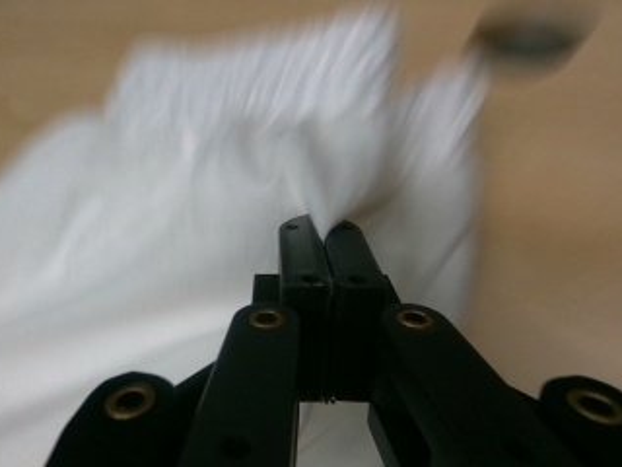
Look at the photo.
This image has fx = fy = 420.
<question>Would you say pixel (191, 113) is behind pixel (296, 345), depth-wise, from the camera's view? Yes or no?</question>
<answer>yes</answer>
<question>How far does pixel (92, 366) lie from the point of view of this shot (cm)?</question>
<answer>17.2</answer>
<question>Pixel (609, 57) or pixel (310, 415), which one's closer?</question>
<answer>pixel (310, 415)</answer>
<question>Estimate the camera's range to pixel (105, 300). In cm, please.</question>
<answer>18.7</answer>
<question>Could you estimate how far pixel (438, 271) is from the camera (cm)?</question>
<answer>16.2</answer>
